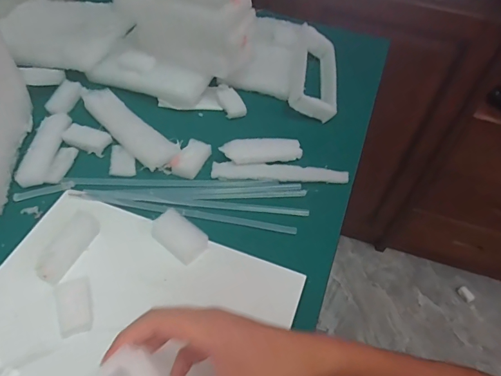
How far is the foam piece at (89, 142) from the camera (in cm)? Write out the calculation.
Edges: (64, 131), (107, 146)
Physical size ≈ 6.0 cm
Size in the image = √((107 - 64)² + (146 - 131)²) = 46 px
Focal length ≈ 400 px
Distance from the camera = focal length × physical size / size in the image = 400 × 6.0 / 46 = 52.2 cm
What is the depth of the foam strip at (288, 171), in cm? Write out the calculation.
Edges: (211, 169), (348, 176)
Physical size ≈ 17.8 cm
Size in the image = √((348 - 211)² + (176 - 169)²) = 137 px
Distance from the camera = focal length × physical size / size in the image = 400 × 17.8 / 137 = 52.0 cm
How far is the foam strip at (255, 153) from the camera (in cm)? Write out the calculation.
Edges: (220, 151), (300, 147)
Physical size ≈ 10.6 cm
Size in the image = √((300 - 220)² + (151 - 147)²) = 80 px
Distance from the camera = focal length × physical size / size in the image = 400 × 10.6 / 80 = 53.0 cm
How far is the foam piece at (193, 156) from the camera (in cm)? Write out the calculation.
Edges: (202, 141), (178, 176)
Physical size ≈ 5.5 cm
Size in the image = √((202 - 178)² + (176 - 141)²) = 42 px
Distance from the camera = focal length × physical size / size in the image = 400 × 5.5 / 42 = 52.4 cm
